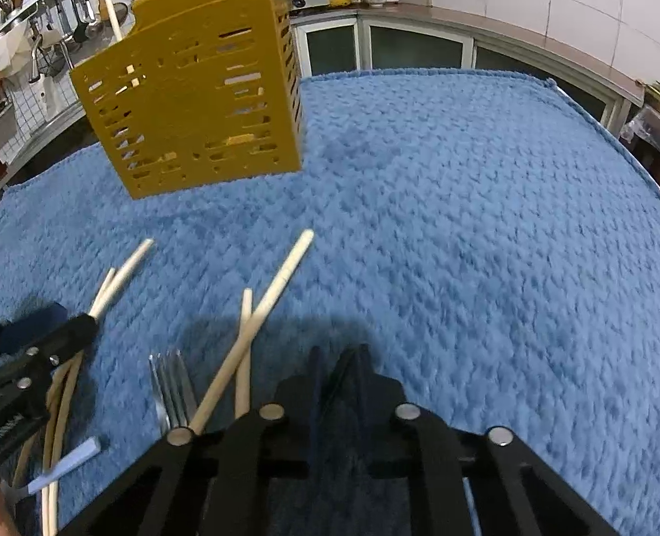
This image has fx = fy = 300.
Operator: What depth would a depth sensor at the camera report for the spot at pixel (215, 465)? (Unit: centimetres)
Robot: Around 6.3 cm.
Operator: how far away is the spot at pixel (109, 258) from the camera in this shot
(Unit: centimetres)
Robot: Around 17.9 cm.
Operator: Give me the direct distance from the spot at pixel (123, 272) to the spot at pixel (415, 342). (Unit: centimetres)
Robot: Around 17.5 cm.
